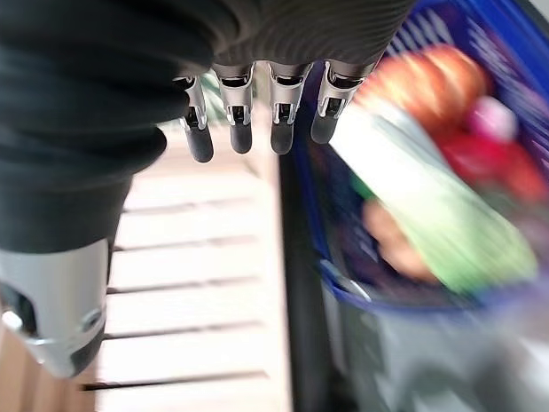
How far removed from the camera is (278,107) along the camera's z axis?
0.159 metres

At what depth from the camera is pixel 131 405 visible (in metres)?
0.442

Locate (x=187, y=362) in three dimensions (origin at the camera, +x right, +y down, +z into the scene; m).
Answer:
(-0.147, 0.263, 0.459)

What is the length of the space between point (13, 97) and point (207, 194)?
522 mm

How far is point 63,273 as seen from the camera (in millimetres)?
58

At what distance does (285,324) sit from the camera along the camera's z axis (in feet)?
1.195

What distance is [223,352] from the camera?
0.463m

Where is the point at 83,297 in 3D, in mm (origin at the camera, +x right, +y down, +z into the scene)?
(-45, 21, 64)

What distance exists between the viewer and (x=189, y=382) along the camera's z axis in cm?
45.0

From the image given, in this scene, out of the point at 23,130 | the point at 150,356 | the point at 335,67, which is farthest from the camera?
the point at 150,356

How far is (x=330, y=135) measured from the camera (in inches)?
6.86

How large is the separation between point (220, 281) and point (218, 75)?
43.0 centimetres

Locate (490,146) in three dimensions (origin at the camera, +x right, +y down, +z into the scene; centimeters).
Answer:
(33.3, -9.1, 45.9)

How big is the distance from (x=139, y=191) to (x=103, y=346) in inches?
11.45

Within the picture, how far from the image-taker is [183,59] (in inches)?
2.35

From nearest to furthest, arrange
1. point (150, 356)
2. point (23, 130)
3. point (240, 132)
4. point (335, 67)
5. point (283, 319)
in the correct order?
point (23, 130), point (335, 67), point (240, 132), point (283, 319), point (150, 356)

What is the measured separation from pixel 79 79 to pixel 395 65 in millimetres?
527

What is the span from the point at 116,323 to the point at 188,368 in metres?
0.153

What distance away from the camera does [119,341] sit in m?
0.475

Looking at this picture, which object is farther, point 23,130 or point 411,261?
point 411,261

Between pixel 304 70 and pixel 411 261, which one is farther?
pixel 411 261

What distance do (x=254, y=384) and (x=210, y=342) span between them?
0.324 feet

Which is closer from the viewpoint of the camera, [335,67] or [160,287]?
[335,67]
